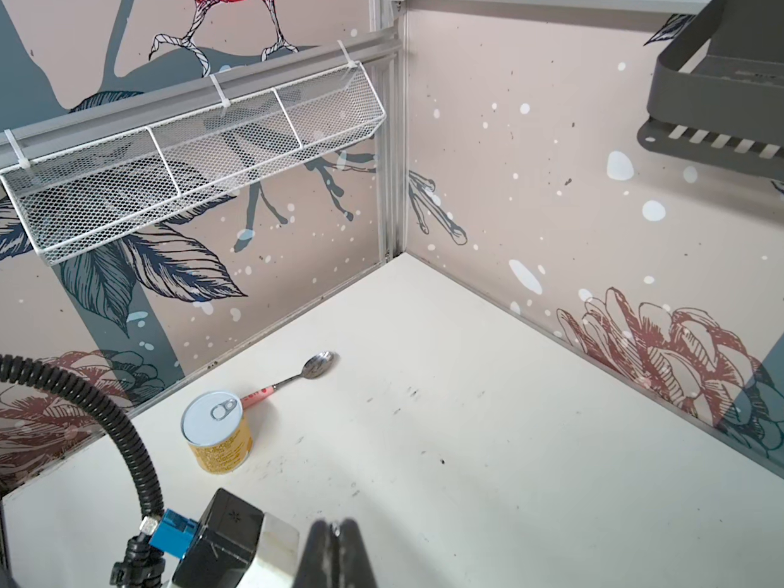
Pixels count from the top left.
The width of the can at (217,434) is 70mm.
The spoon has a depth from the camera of 634mm.
